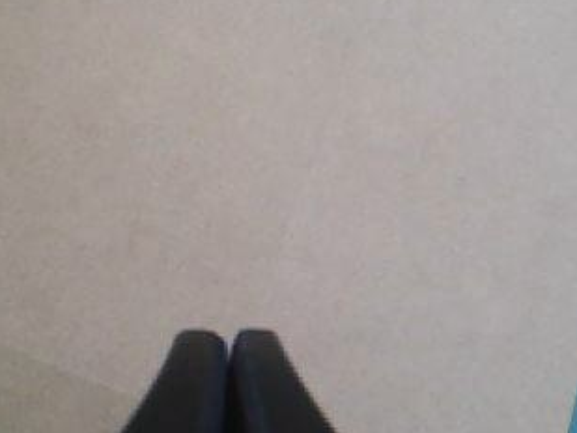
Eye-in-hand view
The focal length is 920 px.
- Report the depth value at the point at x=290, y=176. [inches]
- Approximately 11.8 inches.
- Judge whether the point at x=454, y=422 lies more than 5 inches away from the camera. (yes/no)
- yes
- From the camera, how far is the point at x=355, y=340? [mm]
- Around 292 millimeters.
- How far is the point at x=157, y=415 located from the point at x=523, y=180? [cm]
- approx 23.8 centimeters
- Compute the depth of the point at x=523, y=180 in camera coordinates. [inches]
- It's 12.3 inches away.
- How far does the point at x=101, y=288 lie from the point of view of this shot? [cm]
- Close to 28.2 centimeters.
